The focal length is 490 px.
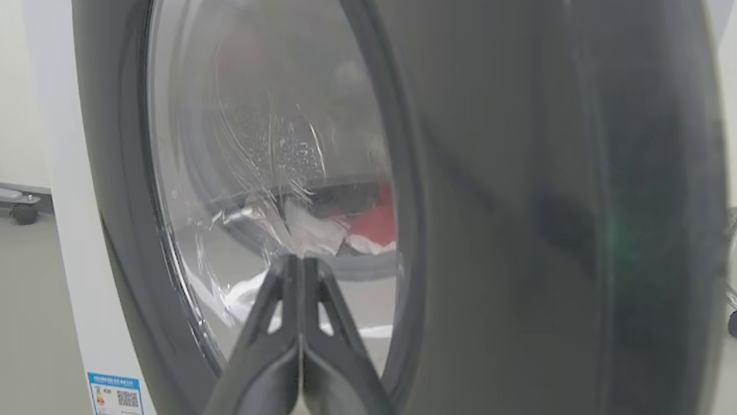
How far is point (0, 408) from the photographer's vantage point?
2.112 ft

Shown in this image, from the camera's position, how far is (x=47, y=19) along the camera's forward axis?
394 mm

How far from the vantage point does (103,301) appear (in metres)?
0.51

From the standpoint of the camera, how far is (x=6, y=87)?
1018 mm

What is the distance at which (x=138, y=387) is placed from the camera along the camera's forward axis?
55.8 cm

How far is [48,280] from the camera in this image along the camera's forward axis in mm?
952

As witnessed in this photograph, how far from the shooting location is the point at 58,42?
1.314ft
